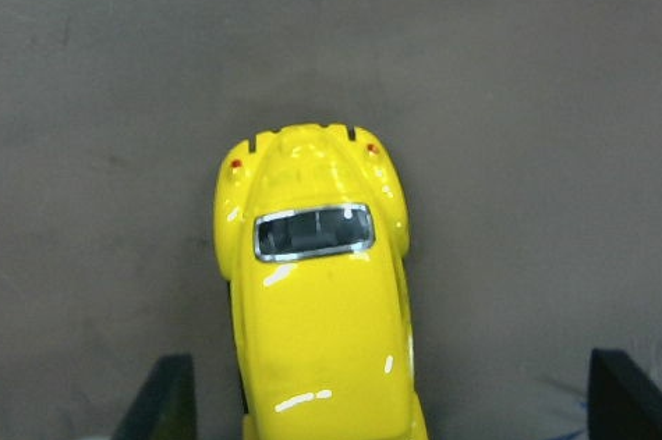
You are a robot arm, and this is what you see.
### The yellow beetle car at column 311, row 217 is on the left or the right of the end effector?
left

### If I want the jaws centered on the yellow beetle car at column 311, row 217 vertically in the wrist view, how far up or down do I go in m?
up 0.042

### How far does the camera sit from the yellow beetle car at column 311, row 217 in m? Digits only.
0.143

